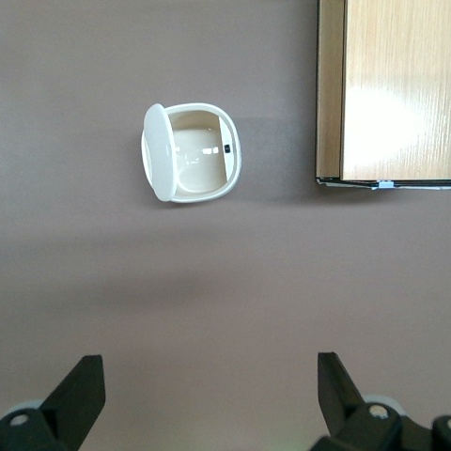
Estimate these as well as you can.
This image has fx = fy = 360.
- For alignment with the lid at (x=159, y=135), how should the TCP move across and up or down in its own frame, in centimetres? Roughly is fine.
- 9 centimetres left; 13 centimetres up.
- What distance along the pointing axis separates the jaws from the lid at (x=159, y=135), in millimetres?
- 308 millimetres.
